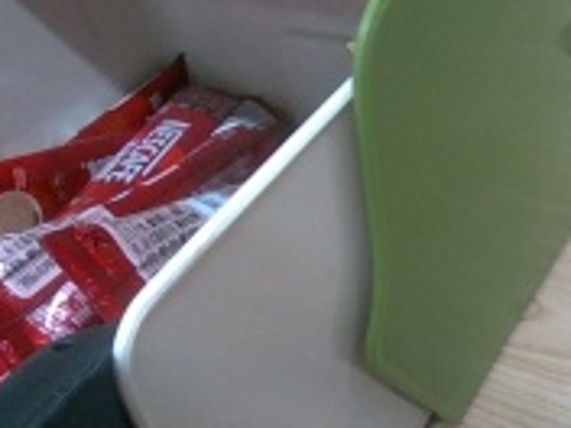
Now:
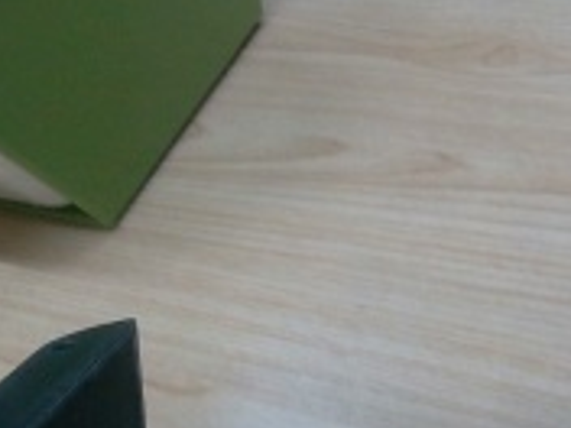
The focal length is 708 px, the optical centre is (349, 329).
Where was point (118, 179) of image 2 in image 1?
[472, 379]
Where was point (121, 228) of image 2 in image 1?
[464, 424]
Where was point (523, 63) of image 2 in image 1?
out of view
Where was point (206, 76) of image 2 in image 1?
[554, 253]
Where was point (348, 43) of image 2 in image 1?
out of view
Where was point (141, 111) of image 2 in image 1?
[503, 308]
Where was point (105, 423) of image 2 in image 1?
on the gripper
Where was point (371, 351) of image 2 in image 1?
out of view
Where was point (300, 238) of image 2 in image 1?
out of view
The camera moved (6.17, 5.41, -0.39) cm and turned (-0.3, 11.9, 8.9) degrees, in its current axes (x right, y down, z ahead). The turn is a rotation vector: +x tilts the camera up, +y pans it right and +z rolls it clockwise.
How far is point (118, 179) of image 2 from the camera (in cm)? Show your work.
Same point in image 1: (472, 379)
Lens distortion: small
Without the rotation = (472, 379) rotated by (0.3, -11.9, -8.9) degrees = (330, 367)
Parallax in x = 330 − 118 = 212 px
Pixels from centre = 330 − 349 = -19 px
Depth = (focal length × move right − pixels from centre × move ahead) ÷ parallax = (708 × 6.17 − (-19) × (-0.39)) ÷ 212 = (4368.36 − 7.41) ÷ 212 = 4360.95 ÷ 212 = 20.6 cm
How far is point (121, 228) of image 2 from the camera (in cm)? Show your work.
Same point in image 1: (464, 424)
Lens distortion: small
Without the rotation = (464, 424) rotated by (0.3, -11.9, -8.9) degrees = (329, 412)
Parallax in x = 329 − 121 = 208 px
Pixels from centre = 329 − 349 = -20 px
Depth = (focal length × move right − pixels from centre × move ahead) ÷ parallax = (708 × 6.17 − (-20) × (-0.39)) ÷ 208 = (4368.36 − 7.8) ÷ 208 = 4360.56 ÷ 208 = 21.0 cm
